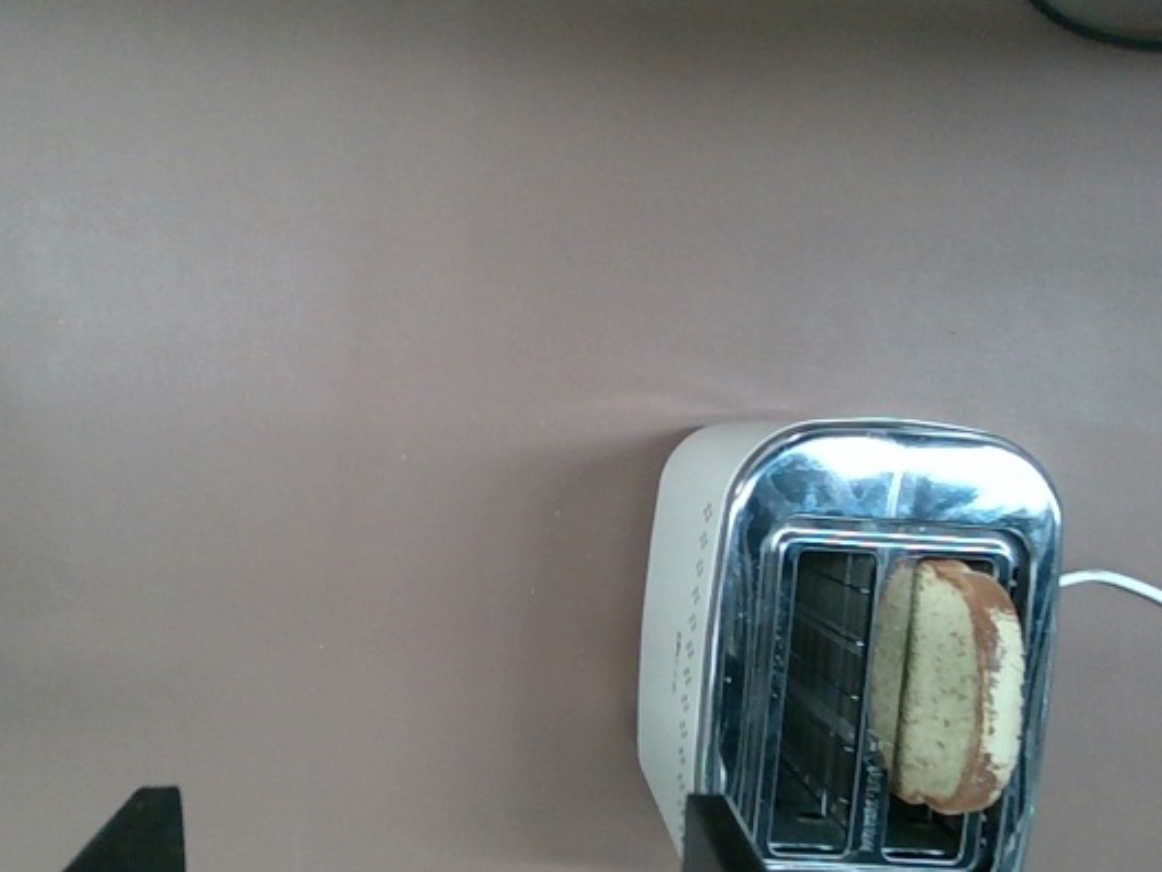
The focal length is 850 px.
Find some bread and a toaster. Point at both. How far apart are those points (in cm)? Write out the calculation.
Bread: pixel (947, 642), depth ~ 35.0 cm
Toaster: pixel (787, 526), depth ~ 36.5 cm
Offset in the image plane ~ 7.8 cm
Depth offset = 36.5 - 35.0 = 1.5 cm
Distance = sqrt(offset in the image plane**2 + depth offset**2) = sqrt(7.8**2 + 1.5**2) = 7.9 cm
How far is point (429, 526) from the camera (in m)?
0.55
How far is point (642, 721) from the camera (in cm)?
52.5
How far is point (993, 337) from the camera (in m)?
0.54
